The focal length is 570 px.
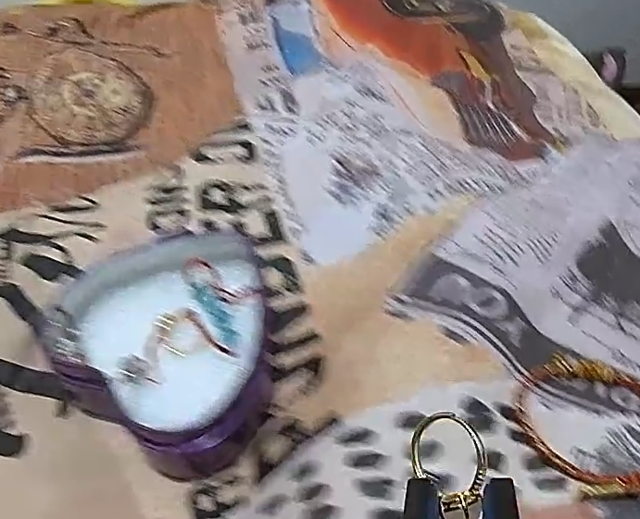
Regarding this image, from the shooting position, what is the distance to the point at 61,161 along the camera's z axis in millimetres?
459

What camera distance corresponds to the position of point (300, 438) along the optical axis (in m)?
0.191

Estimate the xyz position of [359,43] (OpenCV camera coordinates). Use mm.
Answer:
(35, -256, 642)

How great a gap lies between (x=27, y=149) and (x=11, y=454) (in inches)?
12.69

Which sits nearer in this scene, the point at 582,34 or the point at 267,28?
the point at 267,28

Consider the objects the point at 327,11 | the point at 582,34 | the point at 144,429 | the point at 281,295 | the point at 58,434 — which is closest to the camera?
the point at 144,429

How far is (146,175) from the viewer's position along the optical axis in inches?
16.86

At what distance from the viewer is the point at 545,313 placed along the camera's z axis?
0.225 meters

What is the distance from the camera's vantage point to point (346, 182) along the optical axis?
32.7 cm

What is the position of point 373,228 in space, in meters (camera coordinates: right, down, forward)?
(0.027, -0.016, 0.291)

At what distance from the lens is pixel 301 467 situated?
0.579ft

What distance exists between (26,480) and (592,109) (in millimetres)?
577

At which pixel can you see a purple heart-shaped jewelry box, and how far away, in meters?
(168,361), 0.218 meters

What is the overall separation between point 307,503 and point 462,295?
10.5 cm

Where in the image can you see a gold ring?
(450, 455)

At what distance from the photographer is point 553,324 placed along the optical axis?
0.720ft

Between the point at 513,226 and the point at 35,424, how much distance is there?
23.9 centimetres

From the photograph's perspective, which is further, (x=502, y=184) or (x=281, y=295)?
(x=502, y=184)

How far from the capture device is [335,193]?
31.9 centimetres
